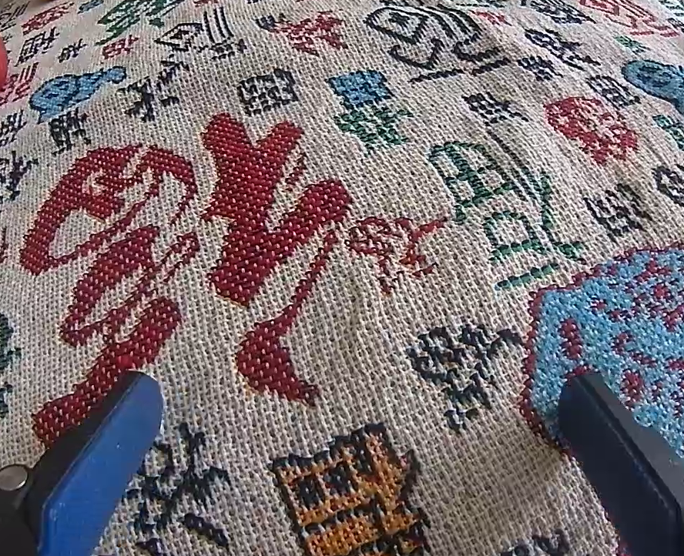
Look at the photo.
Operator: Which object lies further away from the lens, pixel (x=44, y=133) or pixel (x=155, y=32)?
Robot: pixel (x=155, y=32)
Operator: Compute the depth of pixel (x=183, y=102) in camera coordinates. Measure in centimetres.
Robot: 18.2 centimeters
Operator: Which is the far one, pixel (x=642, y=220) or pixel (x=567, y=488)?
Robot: pixel (x=642, y=220)
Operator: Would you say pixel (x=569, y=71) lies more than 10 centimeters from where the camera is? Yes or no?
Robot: yes
